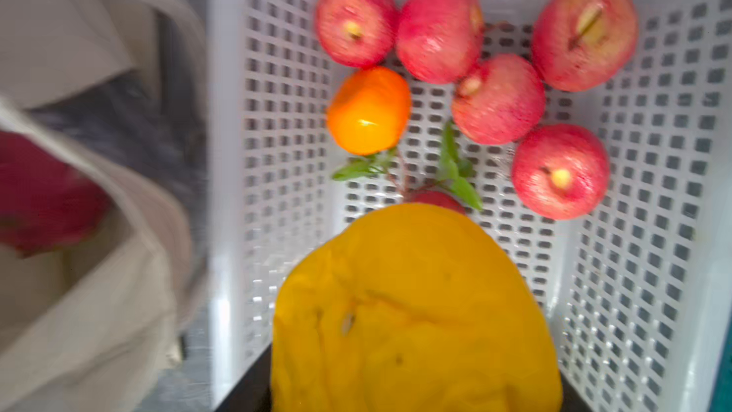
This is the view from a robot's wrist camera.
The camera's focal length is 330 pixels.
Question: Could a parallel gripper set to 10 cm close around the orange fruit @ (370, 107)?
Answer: yes

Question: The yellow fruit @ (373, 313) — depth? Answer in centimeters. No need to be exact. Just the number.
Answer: 6

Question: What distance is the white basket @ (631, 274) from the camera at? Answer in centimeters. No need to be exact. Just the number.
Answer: 20

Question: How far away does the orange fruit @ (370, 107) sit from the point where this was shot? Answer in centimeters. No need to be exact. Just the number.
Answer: 21

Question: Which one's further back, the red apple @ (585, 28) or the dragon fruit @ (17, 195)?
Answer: dragon fruit

